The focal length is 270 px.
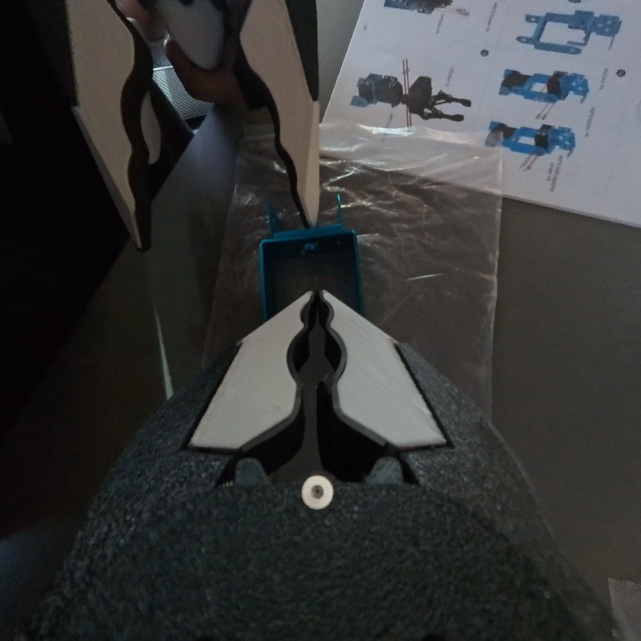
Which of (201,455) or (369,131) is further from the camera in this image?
(369,131)

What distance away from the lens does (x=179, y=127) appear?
0.200 metres

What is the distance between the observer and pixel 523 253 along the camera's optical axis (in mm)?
165

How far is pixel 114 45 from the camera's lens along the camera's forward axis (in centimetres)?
11.2

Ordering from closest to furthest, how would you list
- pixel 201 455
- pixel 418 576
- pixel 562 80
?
1. pixel 418 576
2. pixel 201 455
3. pixel 562 80

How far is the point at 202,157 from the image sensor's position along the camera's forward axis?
0.196m

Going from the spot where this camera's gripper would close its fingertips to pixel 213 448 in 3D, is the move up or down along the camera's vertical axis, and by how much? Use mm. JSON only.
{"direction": "down", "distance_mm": 45}

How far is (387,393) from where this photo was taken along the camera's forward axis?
77 mm

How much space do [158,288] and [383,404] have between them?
0.175 m

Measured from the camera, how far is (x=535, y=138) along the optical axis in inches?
6.86

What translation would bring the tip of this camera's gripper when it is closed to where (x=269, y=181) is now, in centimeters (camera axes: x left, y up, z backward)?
(3.5, 8.2, -3.6)

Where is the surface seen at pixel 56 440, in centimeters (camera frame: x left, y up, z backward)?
(17.1, -7.8, -17.4)

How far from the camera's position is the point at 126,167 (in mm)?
129

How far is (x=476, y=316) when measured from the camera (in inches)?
6.38

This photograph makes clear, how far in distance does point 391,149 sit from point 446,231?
68mm

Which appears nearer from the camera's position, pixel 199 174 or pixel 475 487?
pixel 475 487

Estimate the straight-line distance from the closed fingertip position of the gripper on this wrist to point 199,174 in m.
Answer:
0.132

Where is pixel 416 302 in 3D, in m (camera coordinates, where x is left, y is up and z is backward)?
(-0.059, 0.011, -0.167)

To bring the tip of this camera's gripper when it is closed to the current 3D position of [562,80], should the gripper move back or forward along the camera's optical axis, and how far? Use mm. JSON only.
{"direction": "forward", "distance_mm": 26}

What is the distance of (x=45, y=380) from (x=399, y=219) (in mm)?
259

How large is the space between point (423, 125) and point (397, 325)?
5.47 inches

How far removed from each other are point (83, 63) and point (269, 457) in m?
0.171

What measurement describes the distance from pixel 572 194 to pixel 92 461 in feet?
1.130

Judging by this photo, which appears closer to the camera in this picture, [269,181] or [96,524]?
[96,524]

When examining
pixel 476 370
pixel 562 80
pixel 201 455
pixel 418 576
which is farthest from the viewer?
pixel 562 80

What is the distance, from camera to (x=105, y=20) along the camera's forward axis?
10.8 centimetres

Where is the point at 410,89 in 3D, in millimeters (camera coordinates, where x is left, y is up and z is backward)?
(-63, 161, -188)
